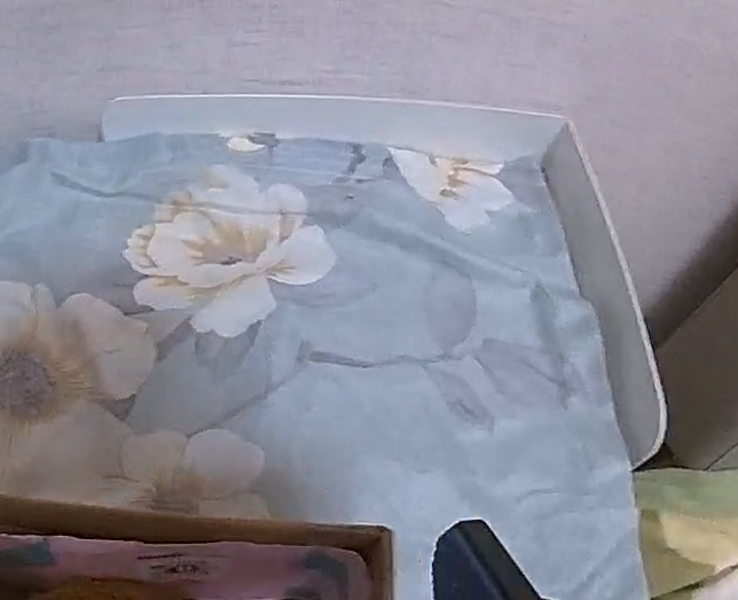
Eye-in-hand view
[request] For the spot at pixel [573, 523] and the spot at pixel [314, 221], whose distance to the camera is larger?
[reply] That's the spot at pixel [314, 221].
[request] For the spot at pixel [602, 122] and the spot at pixel [180, 454], whose distance to the camera is larger?
[reply] That's the spot at pixel [602, 122].
[request] For the spot at pixel [615, 111] and the spot at pixel [62, 309], whose distance to the camera is larger?
[reply] That's the spot at pixel [615, 111].
[request] Is the spot at pixel [618, 427] less than 20 centimeters away from where the picture was taken? Answer yes or no.
[reply] No
[request] The spot at pixel [618, 427] to the spot at pixel [180, 454], how far? Roughly is fine.
[reply] They're about 21 centimeters apart.
[request] How much is the distance from the spot at pixel [573, 523] to the spot at pixel [62, 309]? Roughly is fine.
[reply] ~26 centimeters
